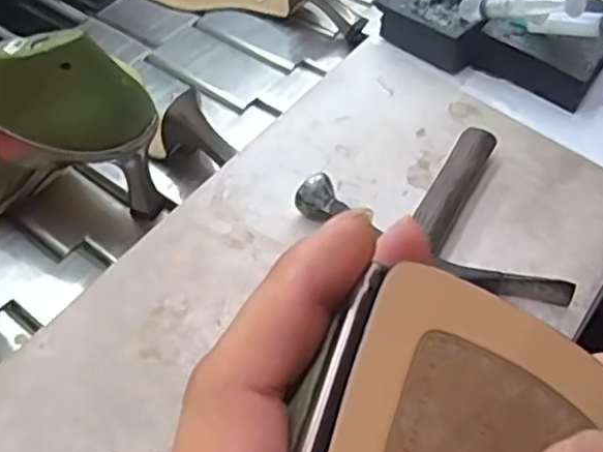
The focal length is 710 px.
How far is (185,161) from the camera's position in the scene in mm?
582

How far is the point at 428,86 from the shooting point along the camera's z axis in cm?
53.3

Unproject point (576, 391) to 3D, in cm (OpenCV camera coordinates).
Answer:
(6.5, 3.9, 16.9)

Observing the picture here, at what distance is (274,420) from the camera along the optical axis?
136 mm

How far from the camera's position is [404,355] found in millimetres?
147

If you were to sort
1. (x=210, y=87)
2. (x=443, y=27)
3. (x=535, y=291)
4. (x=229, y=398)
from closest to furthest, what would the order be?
(x=229, y=398) → (x=535, y=291) → (x=443, y=27) → (x=210, y=87)

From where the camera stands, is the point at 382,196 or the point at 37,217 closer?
the point at 382,196

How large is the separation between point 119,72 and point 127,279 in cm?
13.2

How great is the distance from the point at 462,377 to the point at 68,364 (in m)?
0.31

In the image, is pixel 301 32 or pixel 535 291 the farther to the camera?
pixel 301 32

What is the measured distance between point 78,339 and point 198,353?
6.9cm

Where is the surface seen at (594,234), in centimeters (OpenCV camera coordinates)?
(18.4, 0.5, 44.0)

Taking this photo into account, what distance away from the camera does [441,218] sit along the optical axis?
431mm

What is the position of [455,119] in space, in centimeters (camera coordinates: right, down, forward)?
(11.3, -7.8, 50.9)

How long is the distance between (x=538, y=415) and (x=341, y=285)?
0.06 metres

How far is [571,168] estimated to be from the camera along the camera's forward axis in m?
0.47

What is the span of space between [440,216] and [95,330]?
0.21 meters

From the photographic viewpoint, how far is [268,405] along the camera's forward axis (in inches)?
5.38

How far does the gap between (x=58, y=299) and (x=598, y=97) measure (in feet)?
1.53

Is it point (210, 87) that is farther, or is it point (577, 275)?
point (210, 87)

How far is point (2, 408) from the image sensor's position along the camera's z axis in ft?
1.30

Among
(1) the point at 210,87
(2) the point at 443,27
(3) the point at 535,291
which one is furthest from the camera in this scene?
(1) the point at 210,87

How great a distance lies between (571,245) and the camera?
0.44m
